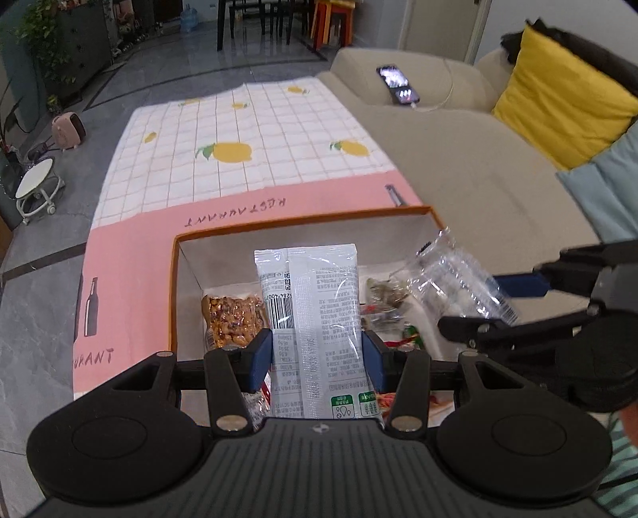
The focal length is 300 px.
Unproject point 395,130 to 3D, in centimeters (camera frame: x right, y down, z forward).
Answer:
(18.2, -33.0, 65.5)

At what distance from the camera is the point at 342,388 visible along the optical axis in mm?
140

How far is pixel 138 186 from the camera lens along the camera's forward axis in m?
0.484

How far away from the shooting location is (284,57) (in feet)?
6.870

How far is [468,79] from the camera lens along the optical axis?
837 millimetres

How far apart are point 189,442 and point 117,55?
176.23 inches

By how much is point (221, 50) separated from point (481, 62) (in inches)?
98.97

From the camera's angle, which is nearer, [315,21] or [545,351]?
[545,351]

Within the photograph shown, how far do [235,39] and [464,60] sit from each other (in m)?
2.455

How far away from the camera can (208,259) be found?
325mm

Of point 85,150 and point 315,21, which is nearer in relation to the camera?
point 85,150

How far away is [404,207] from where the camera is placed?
32.5 cm

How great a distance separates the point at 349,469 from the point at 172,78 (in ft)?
8.594

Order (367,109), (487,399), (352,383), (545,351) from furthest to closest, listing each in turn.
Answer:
(367,109) > (352,383) > (545,351) > (487,399)

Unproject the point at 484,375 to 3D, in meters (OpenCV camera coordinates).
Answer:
(0.054, 0.036, 0.082)

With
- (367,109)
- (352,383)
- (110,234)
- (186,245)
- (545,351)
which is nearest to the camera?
(545,351)

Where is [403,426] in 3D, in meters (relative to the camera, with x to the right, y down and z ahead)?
(0.019, 0.037, 0.059)

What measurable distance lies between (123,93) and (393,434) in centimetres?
268.6

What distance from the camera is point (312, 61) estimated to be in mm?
2067

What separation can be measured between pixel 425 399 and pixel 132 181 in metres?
0.618

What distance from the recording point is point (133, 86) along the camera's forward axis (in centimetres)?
177.7

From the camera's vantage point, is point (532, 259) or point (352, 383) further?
point (532, 259)

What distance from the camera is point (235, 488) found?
0.040 m
